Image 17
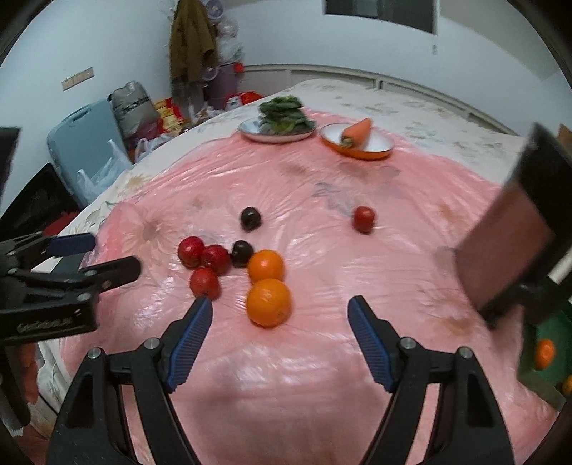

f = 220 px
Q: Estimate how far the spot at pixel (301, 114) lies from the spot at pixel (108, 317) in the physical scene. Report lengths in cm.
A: Approximately 52.8cm.
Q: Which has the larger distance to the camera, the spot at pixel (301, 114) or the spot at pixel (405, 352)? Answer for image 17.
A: That would be the spot at pixel (301, 114).
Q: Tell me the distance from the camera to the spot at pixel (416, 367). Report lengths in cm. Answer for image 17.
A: Maybe 5.6cm.
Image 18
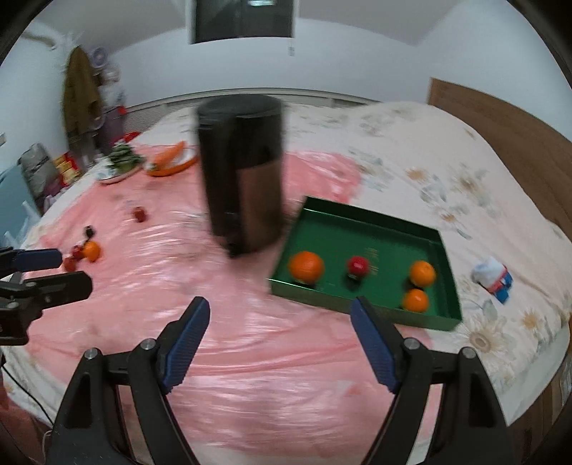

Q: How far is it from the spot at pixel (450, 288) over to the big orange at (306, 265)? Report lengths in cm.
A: approx 25.7cm
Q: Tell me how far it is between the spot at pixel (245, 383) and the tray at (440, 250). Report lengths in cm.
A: About 40.6cm apart.
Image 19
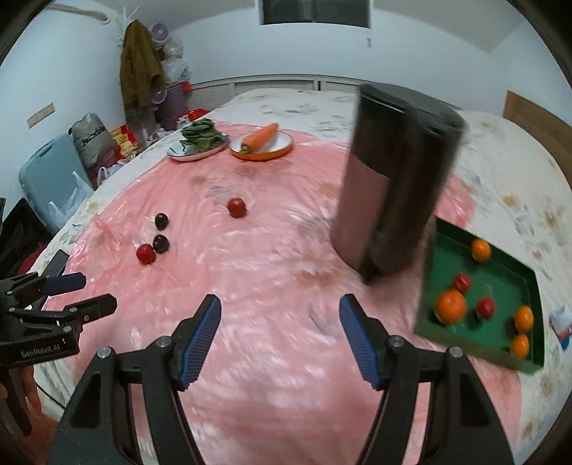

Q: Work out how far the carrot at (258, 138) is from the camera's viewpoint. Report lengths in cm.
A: Somewhere near 52.2cm.
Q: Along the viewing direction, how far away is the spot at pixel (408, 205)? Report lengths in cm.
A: Somewhere near 14.7cm.
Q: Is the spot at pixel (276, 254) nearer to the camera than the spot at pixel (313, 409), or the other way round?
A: I'd say the spot at pixel (313, 409).
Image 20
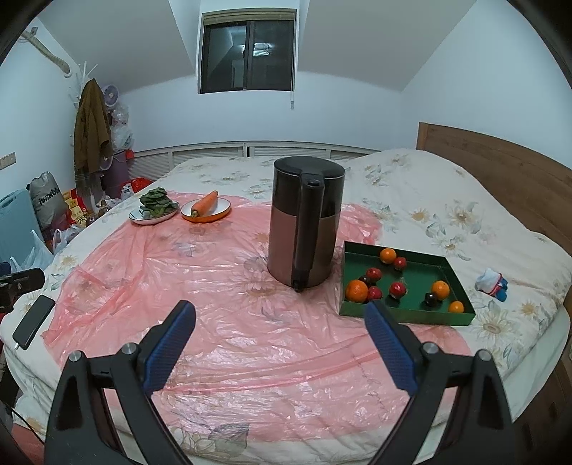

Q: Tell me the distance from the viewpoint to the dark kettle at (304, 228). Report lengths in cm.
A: About 31.6cm from the camera.
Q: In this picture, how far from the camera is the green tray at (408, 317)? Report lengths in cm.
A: Roughly 32.5cm from the viewpoint.
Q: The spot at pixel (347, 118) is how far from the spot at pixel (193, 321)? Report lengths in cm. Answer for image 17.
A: Estimated: 63.4cm.
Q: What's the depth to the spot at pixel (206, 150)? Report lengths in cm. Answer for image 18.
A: Around 19.5cm.
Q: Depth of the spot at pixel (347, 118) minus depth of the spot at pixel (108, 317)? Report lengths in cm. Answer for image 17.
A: It's 35.5cm farther away.
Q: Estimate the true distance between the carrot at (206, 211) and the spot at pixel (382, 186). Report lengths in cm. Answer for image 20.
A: approx 79.4cm
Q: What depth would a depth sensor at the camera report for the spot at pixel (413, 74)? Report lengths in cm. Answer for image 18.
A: That's 134.5cm.
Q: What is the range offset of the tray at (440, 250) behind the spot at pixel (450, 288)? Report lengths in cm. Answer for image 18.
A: Roughly 6.7cm.
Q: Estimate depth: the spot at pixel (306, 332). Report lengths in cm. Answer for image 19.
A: It's about 22.1cm away.
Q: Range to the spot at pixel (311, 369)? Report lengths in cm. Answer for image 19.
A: 18.8cm from the camera.
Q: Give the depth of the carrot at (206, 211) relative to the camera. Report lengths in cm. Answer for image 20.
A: Roughly 67.2cm from the viewpoint.
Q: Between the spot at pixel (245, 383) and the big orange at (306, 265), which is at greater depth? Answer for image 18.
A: The big orange at (306, 265), it's more distant.
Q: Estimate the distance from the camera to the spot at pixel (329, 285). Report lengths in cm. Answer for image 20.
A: Depth: 43.2cm.
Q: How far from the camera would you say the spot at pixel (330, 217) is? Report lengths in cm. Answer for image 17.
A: Its depth is about 28.3cm.
